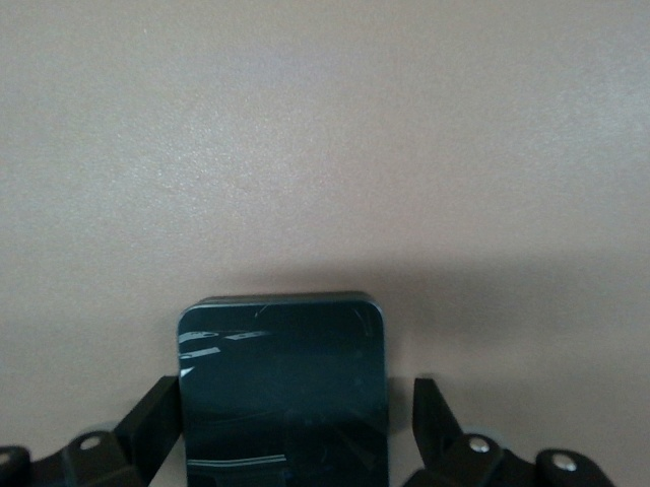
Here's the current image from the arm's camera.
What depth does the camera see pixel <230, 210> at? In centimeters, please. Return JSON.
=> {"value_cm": 14.8}
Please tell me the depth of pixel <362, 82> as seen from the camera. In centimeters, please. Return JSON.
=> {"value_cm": 14.7}
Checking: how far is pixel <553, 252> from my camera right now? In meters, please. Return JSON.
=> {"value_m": 0.149}
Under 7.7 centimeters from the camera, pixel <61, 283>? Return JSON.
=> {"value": false}
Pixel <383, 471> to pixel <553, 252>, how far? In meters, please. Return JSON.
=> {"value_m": 0.102}
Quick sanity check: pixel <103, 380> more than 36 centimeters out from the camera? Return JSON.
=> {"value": false}
